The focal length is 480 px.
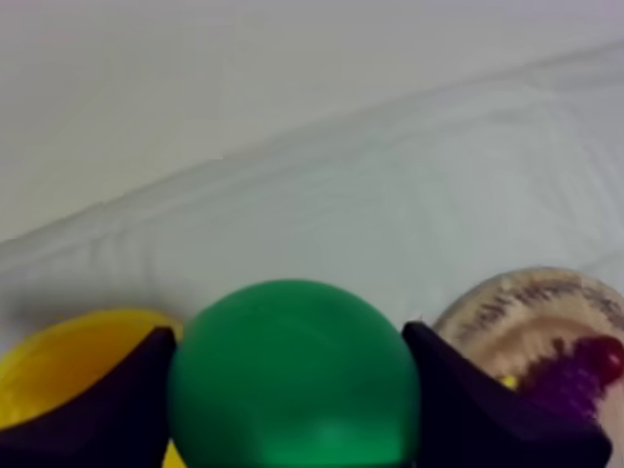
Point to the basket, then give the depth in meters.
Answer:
(64, 361), 0.314 meters

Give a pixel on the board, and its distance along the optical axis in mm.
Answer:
(538,305), 437 mm

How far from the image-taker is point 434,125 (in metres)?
0.504

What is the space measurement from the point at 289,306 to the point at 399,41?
0.369m

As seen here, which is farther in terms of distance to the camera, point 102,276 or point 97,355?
point 102,276

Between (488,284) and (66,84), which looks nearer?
(66,84)

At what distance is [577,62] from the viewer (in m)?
0.542

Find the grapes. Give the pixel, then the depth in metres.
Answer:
(562, 380), 0.375 metres

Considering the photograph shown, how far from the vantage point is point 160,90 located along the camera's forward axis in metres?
0.356

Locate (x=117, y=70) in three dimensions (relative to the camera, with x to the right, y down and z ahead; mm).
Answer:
(-140, -120, 317)

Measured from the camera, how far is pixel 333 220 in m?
0.465

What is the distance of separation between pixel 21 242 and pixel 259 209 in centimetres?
25.6

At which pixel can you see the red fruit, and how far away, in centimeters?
(602, 360), 38.6 centimeters

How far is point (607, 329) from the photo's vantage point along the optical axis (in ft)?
1.416

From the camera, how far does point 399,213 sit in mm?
470

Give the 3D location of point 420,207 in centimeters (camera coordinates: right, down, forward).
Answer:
(10.8, -2.7, 47.3)

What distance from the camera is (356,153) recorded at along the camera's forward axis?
19.18 inches

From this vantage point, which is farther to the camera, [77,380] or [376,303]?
[376,303]

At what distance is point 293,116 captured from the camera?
0.463 m

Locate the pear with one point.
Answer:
(294,375)

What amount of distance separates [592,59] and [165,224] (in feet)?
1.915

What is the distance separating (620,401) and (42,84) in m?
0.612
